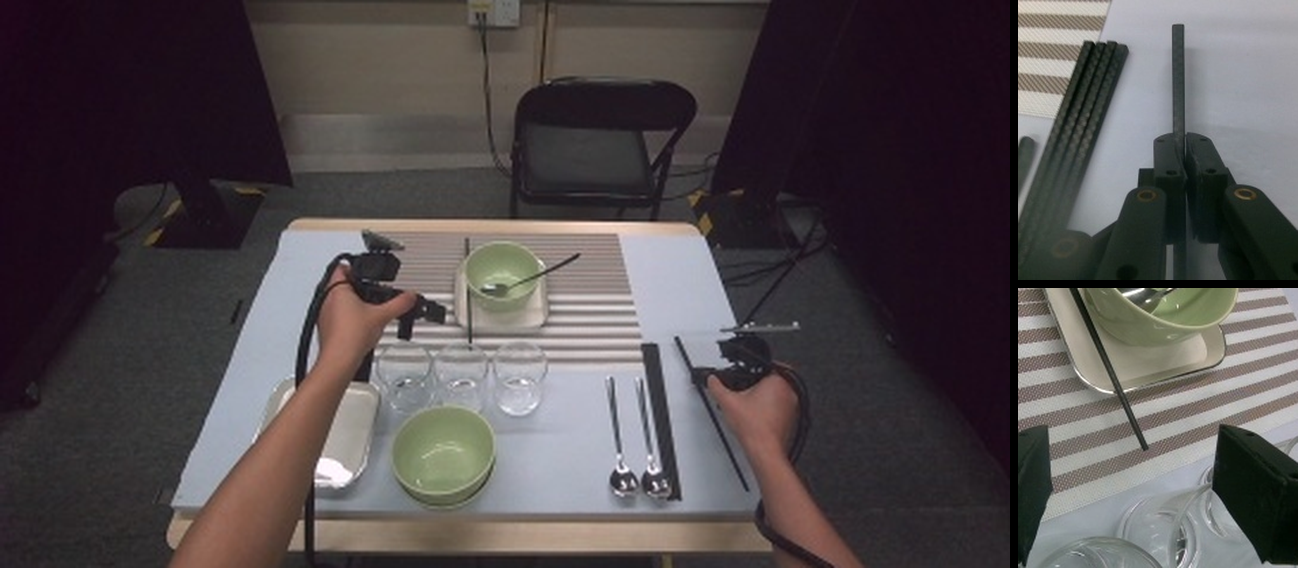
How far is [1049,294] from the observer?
0.745ft

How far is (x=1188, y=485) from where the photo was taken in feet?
0.81

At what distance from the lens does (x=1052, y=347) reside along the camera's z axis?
21.9cm

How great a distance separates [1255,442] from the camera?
9.5 cm

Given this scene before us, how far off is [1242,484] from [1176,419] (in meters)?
0.17

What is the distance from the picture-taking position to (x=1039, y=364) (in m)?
0.21

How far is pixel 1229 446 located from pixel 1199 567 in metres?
0.17

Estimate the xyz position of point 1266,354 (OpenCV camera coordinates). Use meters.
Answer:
(0.113, -0.079, 0.340)

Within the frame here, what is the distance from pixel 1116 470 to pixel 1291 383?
0.23m

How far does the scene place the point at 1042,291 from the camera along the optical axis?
210mm

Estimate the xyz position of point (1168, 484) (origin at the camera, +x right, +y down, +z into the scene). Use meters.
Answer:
(0.007, 0.045, 0.238)

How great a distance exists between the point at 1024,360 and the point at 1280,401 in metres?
0.26

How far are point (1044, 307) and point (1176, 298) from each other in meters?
0.11

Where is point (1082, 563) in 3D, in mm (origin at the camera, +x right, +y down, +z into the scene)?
(-50, 90, 189)

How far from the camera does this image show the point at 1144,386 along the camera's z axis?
24.2 cm

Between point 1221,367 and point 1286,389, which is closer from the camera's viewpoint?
point 1221,367

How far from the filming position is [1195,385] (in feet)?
0.92

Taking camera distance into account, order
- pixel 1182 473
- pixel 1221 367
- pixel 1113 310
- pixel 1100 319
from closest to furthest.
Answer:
pixel 1113 310
pixel 1100 319
pixel 1182 473
pixel 1221 367

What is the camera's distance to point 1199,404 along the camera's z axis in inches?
10.88

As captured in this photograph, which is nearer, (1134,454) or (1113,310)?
(1113,310)

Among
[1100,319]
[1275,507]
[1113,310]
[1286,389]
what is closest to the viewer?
[1275,507]

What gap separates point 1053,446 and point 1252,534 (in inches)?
5.91
